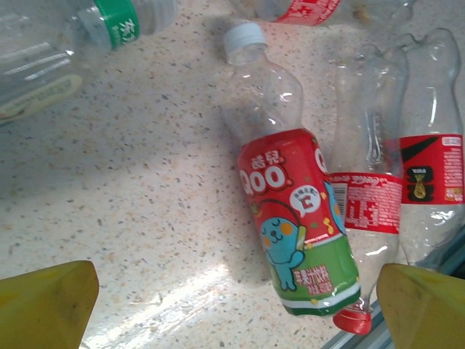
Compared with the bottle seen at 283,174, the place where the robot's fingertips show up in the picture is lower.
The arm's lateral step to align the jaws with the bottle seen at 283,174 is 30 millimeters right.
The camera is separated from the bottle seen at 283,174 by 181 millimeters.
